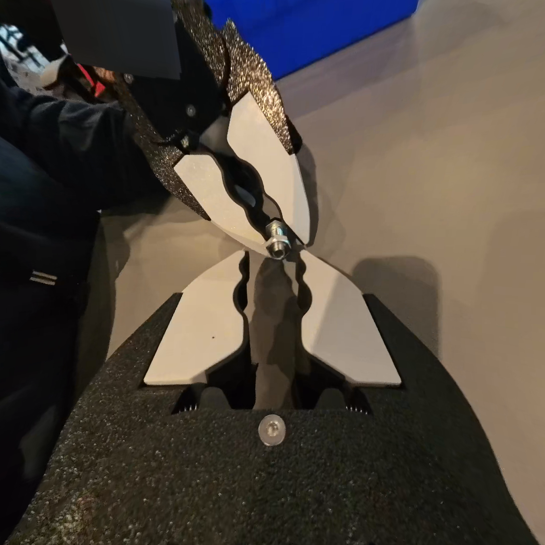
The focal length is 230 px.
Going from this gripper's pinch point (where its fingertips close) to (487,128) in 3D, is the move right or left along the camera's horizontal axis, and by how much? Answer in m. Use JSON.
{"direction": "right", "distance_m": 0.152}

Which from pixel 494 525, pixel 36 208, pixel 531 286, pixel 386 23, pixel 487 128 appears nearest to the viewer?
pixel 494 525

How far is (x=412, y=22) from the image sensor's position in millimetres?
234

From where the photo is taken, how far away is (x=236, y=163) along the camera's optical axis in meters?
0.185

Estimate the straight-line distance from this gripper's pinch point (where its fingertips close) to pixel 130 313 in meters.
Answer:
0.137

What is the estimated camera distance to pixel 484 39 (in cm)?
19.5

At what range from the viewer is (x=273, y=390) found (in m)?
0.136

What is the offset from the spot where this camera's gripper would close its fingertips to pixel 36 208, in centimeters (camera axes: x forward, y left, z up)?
(5.3, 20.1, 4.4)

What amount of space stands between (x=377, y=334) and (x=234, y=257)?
0.240ft

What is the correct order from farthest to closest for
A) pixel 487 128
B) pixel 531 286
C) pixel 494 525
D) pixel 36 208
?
pixel 36 208
pixel 487 128
pixel 531 286
pixel 494 525

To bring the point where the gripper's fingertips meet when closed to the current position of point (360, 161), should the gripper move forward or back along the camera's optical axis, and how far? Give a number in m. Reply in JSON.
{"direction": "forward", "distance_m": 0.041}

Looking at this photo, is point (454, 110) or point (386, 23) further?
point (386, 23)

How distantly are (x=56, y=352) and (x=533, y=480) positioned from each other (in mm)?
282

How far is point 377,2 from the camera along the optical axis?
221mm

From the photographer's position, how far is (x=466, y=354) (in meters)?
0.115

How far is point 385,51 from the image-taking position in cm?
22.7

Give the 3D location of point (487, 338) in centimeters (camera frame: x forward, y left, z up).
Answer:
(11.5, -10.8, -3.3)

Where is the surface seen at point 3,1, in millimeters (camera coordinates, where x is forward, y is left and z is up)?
(71, 84, 84)

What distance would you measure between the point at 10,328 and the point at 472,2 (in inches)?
18.59

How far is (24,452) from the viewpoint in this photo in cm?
14.4

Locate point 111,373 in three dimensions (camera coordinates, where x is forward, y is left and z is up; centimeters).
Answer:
(6.4, 4.5, -2.8)

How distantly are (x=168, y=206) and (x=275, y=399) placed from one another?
0.205 meters

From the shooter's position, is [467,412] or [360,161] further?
[360,161]

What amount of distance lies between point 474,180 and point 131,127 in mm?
275

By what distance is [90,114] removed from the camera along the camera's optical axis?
0.725 feet

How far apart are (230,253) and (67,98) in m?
1.639

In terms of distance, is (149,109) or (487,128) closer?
(149,109)
